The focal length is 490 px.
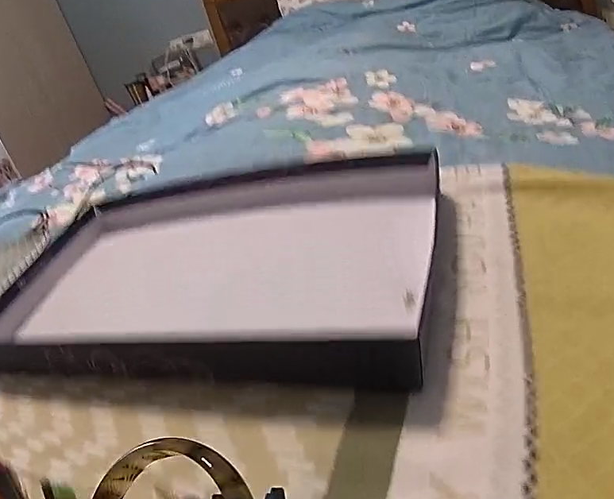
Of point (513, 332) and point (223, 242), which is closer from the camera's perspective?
point (513, 332)

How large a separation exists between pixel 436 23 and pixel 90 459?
170.6cm

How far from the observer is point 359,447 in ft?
0.56

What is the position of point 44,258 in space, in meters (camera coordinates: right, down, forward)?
(-0.209, -0.002, 0.356)

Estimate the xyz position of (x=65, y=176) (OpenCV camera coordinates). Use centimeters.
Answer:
(-57.7, -21.1, 109.9)

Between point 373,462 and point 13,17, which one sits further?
point 13,17

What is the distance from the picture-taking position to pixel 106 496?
0.419 feet

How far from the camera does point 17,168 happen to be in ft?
7.41

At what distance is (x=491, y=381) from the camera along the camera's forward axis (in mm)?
182

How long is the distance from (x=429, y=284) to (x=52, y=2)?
3.14 m

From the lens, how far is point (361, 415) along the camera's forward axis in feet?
0.60

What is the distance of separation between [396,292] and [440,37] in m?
1.38

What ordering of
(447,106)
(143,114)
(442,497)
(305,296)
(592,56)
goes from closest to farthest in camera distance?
(442,497), (305,296), (447,106), (592,56), (143,114)

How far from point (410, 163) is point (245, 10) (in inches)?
86.93

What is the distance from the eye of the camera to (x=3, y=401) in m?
0.25

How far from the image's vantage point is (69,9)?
250.3 centimetres

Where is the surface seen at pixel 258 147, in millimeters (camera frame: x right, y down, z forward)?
(-60, -138, 643)

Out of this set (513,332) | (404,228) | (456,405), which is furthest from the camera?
(404,228)

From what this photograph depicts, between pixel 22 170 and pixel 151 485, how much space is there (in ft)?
8.59

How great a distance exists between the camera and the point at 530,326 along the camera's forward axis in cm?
20.3

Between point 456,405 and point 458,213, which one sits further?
point 458,213

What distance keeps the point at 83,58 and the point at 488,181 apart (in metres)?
3.02

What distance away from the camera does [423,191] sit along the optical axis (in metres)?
0.33
